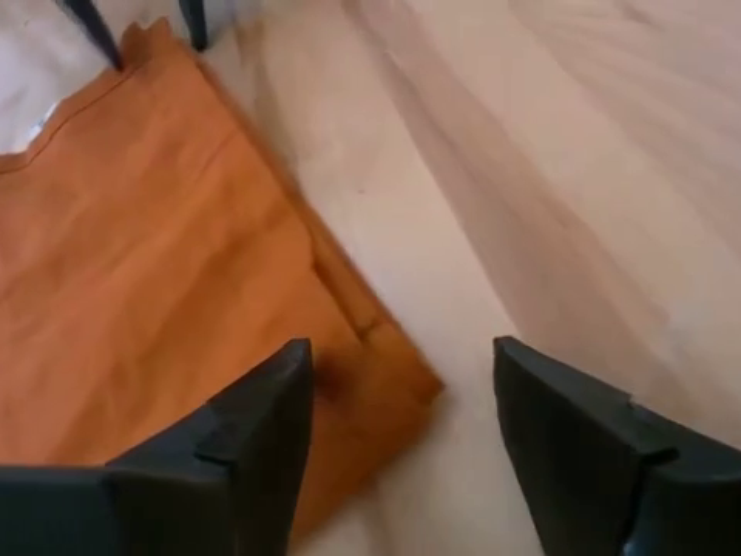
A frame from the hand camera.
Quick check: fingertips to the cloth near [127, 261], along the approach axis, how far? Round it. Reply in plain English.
About 7 centimeters.
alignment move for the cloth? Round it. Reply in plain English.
I'd say 9 centimeters to the left and 0 centimeters up.
